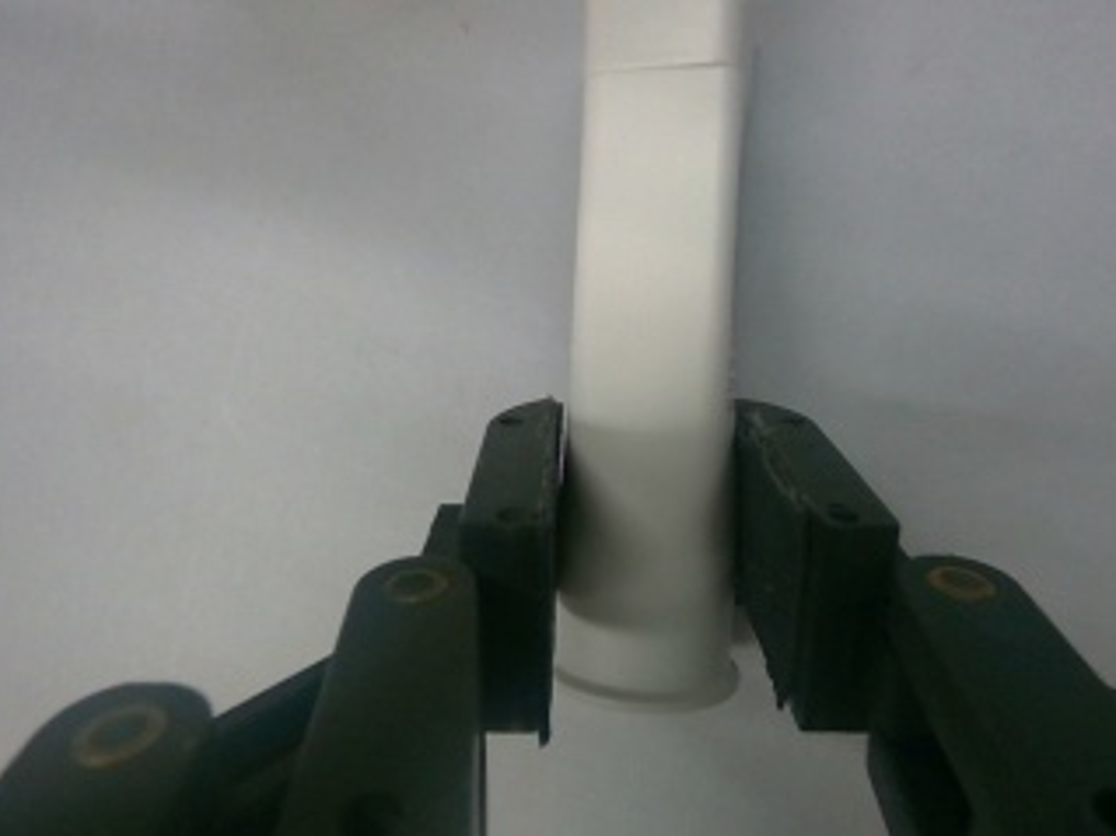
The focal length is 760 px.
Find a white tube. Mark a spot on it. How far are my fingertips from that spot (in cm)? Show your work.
Where the fingertips would meet: at (639, 463), depth ≈ 11.2 cm
White tube: at (652, 351), depth ≈ 7.7 cm
Forward = object depth − fingertip depth = 7.7 − 11.2 = -3.5 cm
Right of the fingertips ≈ -0.1 cm
Down from the fingertips ≈ -1.3 cm
Total distance = √(forward² + right² + down²) = √((-3.5)² + (-0.1)² + (-1.3)²) = 3.7 cm
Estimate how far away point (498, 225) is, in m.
0.117
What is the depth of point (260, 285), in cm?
13.3
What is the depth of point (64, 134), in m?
0.145
